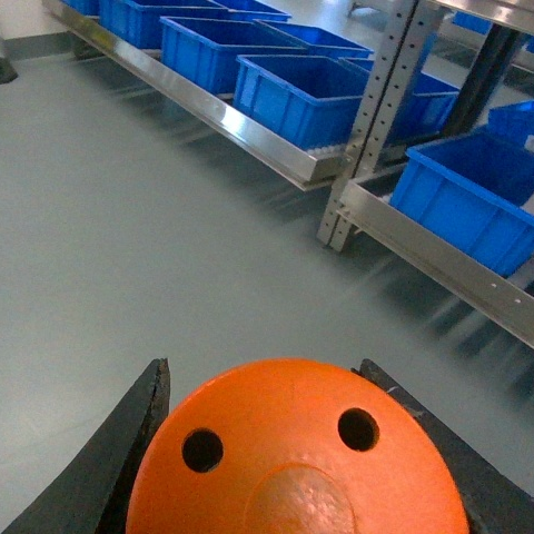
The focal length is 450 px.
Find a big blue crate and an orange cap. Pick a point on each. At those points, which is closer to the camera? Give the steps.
Big blue crate: at (200, 49), depth: about 158.6 cm
Orange cap: at (287, 445), depth: about 6.4 cm
Comparison: 6.4 < 158.6
Closer to the camera: orange cap
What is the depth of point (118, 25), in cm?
193.2
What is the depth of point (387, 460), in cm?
6.5
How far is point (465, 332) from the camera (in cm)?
140.5
